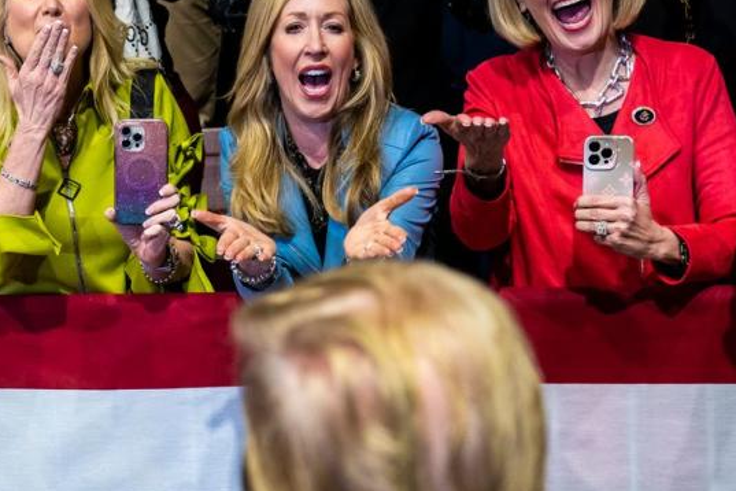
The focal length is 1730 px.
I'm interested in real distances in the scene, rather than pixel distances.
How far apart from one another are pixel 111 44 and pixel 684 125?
5.66 ft

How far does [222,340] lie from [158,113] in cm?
108

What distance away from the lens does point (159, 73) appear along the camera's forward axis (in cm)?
535

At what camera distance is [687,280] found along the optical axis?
14.4ft

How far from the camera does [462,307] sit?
1884 mm

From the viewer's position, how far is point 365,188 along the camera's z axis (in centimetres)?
509

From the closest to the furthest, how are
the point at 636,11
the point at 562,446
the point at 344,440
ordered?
the point at 344,440, the point at 562,446, the point at 636,11

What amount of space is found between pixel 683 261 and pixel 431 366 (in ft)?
8.83

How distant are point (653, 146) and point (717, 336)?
2.57 feet

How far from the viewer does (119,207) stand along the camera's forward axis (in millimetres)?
4669

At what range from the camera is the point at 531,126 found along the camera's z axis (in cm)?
507

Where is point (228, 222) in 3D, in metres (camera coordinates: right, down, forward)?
(-0.38, -0.06, 4.66)

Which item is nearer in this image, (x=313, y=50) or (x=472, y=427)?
(x=472, y=427)

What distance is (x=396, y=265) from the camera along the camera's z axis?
6.38ft

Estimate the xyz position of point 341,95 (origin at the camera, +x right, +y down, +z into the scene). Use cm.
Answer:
(-8, -45, 524)

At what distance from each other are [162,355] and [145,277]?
2.04 feet

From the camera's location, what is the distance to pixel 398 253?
4.59 meters

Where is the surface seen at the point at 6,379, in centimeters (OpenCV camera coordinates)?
(-95, 35, 450)

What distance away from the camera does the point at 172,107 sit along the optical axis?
5.30 m

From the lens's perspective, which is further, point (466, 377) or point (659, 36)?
point (659, 36)

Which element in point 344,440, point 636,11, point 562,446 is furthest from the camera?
point 636,11

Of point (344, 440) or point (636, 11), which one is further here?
point (636, 11)

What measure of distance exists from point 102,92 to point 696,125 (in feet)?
5.74
